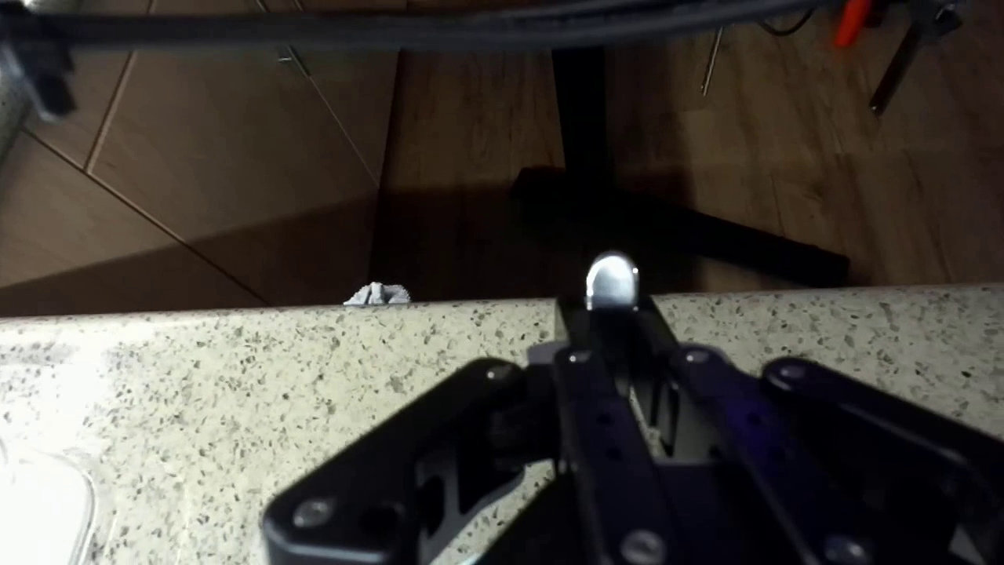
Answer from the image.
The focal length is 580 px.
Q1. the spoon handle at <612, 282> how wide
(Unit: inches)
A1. 0.6 inches

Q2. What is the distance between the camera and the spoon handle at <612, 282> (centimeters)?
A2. 15.9 centimeters

